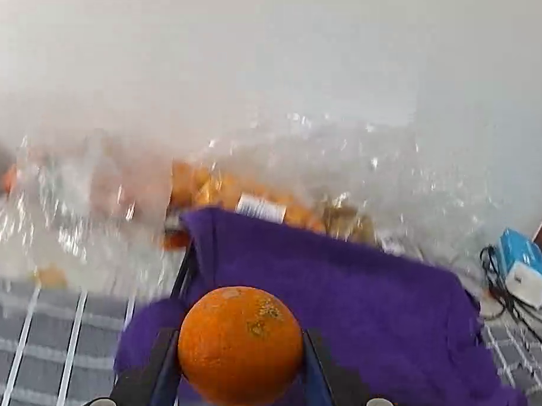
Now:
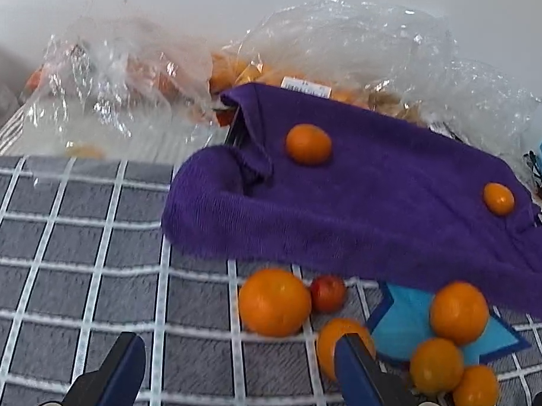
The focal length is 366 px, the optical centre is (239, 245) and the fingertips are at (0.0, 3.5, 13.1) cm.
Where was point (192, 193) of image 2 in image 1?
[141, 342]
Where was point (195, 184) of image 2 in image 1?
[144, 334]
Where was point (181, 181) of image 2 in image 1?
[132, 330]
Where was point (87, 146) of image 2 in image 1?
[51, 268]
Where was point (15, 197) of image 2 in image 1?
out of view
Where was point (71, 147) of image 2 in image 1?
[37, 271]
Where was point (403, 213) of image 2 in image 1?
[344, 341]
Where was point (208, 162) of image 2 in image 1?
[157, 313]
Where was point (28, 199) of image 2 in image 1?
out of view
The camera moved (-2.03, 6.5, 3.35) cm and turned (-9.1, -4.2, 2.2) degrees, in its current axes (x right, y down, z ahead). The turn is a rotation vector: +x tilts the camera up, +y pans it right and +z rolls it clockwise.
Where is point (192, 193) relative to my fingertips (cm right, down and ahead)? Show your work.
Match in image 1: (141, 342)
Lens distortion: too large to triangulate
Depth by eye ≈ 22.0 cm
Right of the camera = (x - centre x) × depth / focal length = (192 - 239) × 22.0 / 366 = -2.8 cm
Down from the camera = (y - centre y) × depth / focal length = (193 - 245) × 22.0 / 366 = -3.1 cm
Offset = (right, down, depth) - fingertips = (-2.8, -3.1, 22.0) - (0.0, 3.5, 13.1) = (-2.8, -6.6, 8.9) cm
Between the fingers? no
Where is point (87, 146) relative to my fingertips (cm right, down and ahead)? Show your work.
Match in image 1: (51, 268)
Lens distortion: too large to triangulate
Depth by eye ≈ 28.0 cm
Right of the camera ≈ -12.8 cm
Down from the camera ≈ -8.3 cm
Offset = (right, down, depth) - fingertips = (-12.8, -8.3, 28.0) - (0.0, 3.5, 13.1) = (-12.8, -11.8, 14.9) cm
Between the fingers? no
